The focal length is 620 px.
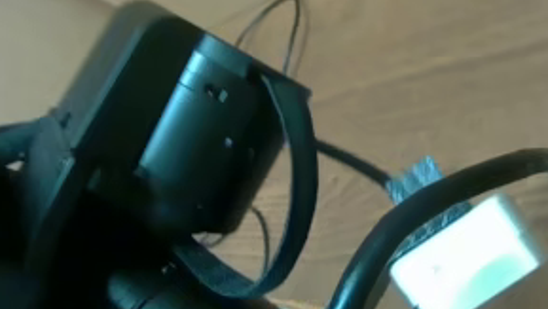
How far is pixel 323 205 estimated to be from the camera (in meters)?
0.593

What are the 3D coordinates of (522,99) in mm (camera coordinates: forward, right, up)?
(434, 182, 40)

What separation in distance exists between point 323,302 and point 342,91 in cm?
21.1

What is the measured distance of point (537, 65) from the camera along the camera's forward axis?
43.1 cm

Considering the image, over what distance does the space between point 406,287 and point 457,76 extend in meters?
0.353

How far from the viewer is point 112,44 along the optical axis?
0.196 metres

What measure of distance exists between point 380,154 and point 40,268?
1.310 ft

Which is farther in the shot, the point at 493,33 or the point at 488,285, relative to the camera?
the point at 493,33

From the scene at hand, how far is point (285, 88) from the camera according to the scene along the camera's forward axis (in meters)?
0.197

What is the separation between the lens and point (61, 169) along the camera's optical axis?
0.188 meters

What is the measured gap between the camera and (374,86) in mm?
582

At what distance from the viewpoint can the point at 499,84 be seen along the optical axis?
455mm

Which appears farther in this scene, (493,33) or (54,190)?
(493,33)

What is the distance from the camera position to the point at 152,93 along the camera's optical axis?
193mm

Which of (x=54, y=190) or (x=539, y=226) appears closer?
(x=54, y=190)

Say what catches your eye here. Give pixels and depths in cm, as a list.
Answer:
- white tag (467, 260): 17.3 cm

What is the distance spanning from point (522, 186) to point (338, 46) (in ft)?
0.964

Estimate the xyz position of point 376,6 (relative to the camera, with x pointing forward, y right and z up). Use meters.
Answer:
(0.617, 0.105, 0.150)
